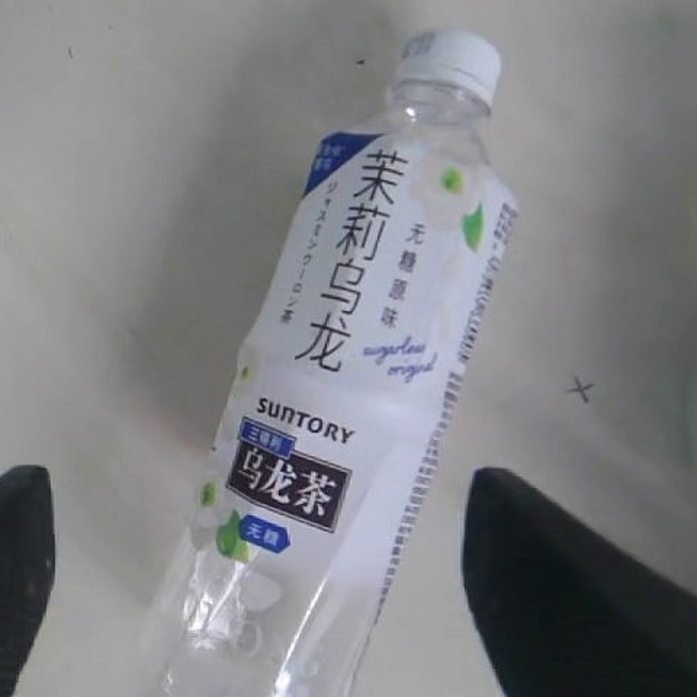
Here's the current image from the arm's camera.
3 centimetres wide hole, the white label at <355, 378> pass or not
No.

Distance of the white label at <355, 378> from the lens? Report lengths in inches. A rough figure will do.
Maybe 7 inches.

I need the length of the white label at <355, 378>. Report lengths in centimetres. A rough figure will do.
12 centimetres.

